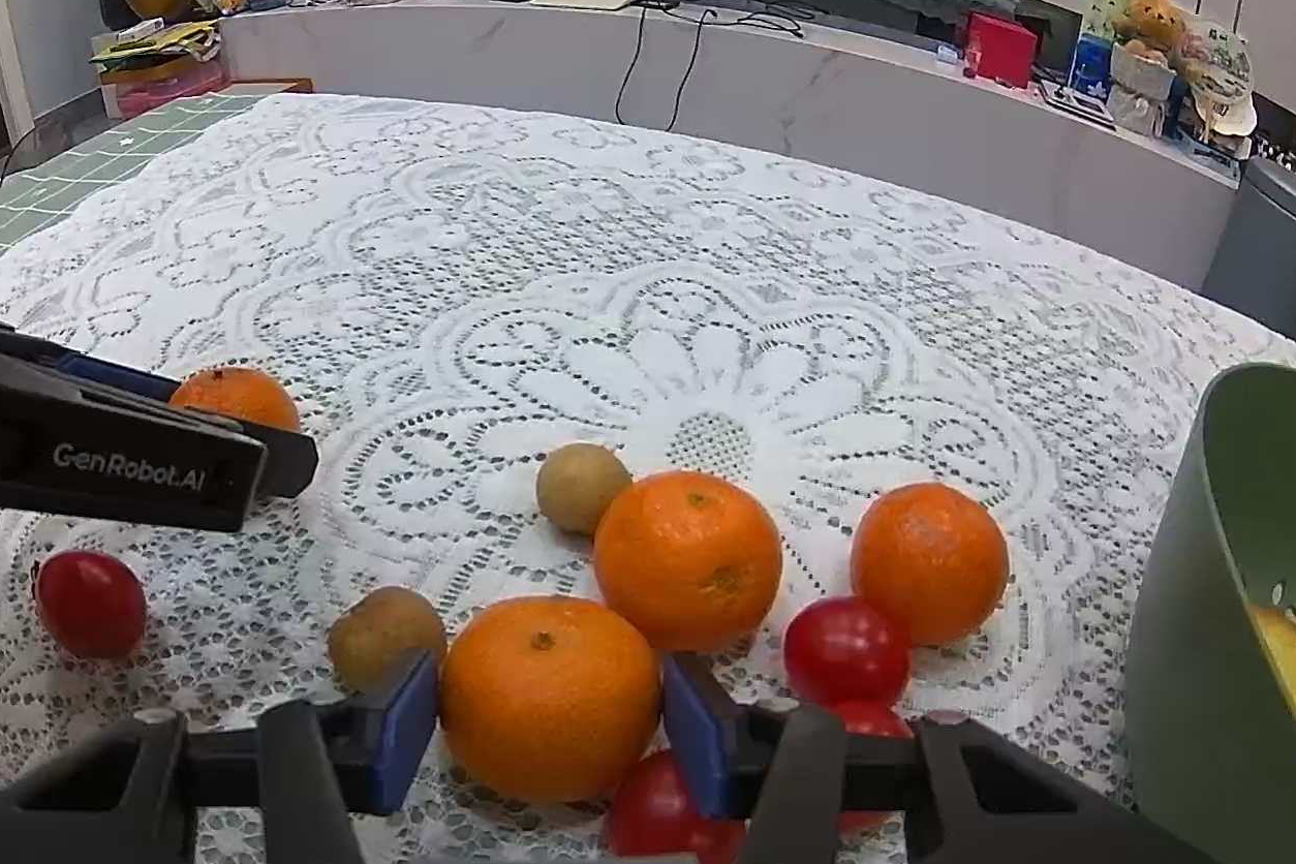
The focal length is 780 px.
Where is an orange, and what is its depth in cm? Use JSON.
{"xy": [550, 695], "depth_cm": 14.5}
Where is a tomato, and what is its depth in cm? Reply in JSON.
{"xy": [90, 602], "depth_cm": 17.5}
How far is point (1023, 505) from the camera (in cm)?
22.9
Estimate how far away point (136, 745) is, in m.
0.084
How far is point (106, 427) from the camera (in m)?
0.113
